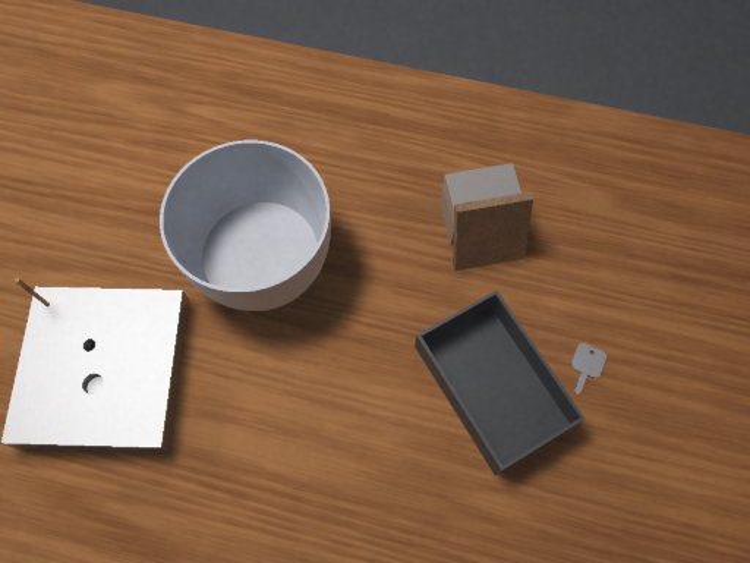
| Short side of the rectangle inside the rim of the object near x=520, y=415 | 7.5 centimeters |
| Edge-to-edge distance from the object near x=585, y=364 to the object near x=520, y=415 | 1.7 centimeters |
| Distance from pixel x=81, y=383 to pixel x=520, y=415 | 37.0 centimeters |
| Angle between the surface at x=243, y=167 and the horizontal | 84 deg |
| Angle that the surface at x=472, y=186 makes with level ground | 0 deg |
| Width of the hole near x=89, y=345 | 1.2 centimeters |
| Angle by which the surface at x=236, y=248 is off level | 0 deg |
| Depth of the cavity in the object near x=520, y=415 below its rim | 3.2 centimeters |
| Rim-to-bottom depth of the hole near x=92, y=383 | 1.2 centimeters |
